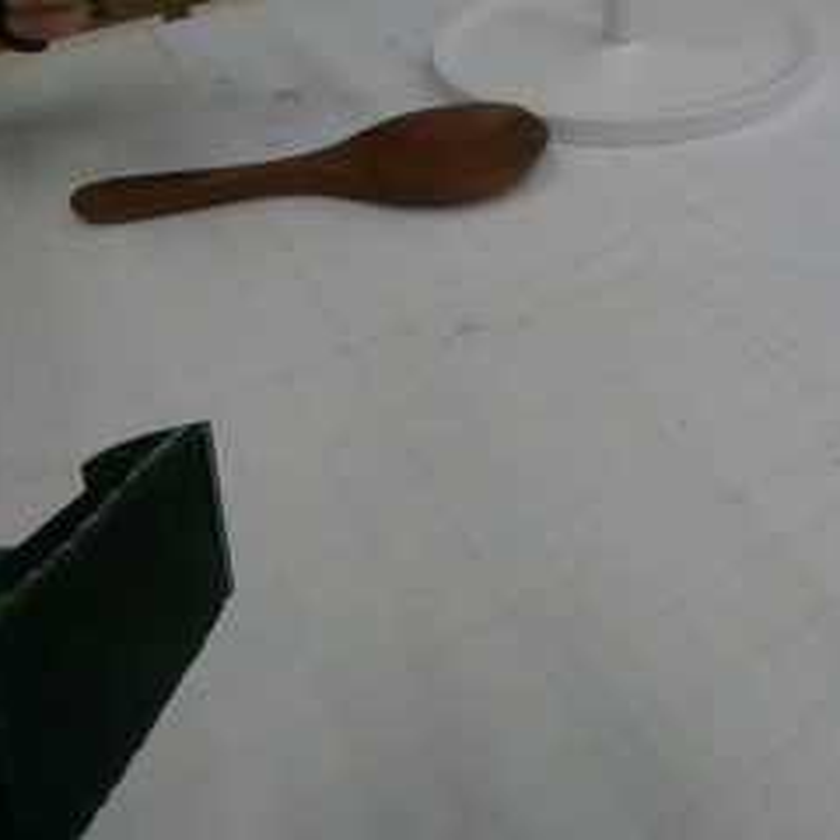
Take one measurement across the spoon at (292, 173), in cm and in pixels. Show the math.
Actual size ≈ 21.6 cm
Endpoints: (71, 201), (547, 142)
Size in pixels = √((547 - 71)² + (201 - 142)²) = 480 px
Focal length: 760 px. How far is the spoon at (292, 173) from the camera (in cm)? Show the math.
Distance = focal length × actual size / size in pixels = 760 × 21.6 / 480 = 34.2 cm
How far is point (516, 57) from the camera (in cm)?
41.3
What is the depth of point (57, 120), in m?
0.427
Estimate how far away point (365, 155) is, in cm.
33.8
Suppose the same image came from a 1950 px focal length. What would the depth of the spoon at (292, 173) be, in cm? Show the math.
Distance = focal length × actual size / size in pixels = 1950 × 21.6 / 480 = 87.8 cm
